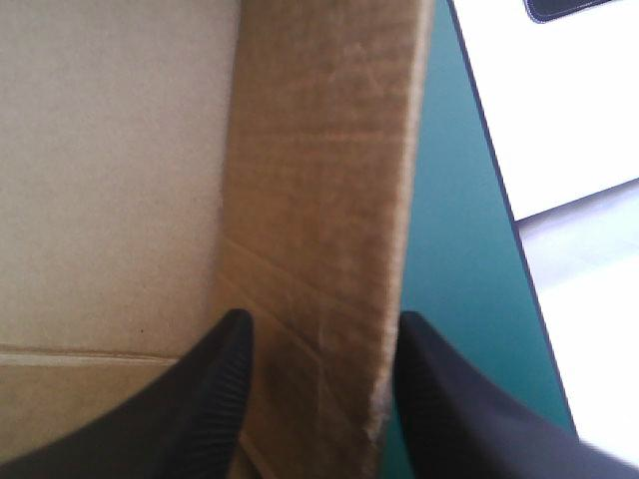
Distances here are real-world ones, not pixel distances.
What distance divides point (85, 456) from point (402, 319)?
2.78 inches

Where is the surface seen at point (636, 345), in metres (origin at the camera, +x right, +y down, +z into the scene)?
(0.156, 0.063, 0.244)

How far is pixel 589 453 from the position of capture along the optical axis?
6.6 cm

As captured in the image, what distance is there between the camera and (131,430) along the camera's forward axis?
70mm

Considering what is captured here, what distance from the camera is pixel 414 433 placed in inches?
4.01

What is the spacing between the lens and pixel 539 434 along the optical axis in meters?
0.071

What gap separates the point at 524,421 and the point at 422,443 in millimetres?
27

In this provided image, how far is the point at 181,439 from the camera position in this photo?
0.068 meters

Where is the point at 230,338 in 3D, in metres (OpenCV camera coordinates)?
(-0.018, 0.025, 0.101)

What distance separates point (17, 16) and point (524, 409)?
0.183 metres

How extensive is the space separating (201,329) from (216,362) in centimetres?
9.3

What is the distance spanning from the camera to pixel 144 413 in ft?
0.246

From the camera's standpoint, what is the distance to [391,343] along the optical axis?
0.108 metres

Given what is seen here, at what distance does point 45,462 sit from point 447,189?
16.4cm

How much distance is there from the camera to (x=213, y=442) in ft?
0.278

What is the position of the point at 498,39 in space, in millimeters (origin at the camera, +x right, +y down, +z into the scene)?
(79, -78, 218)

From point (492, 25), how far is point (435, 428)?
0.185 m

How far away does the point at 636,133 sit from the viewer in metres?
0.232
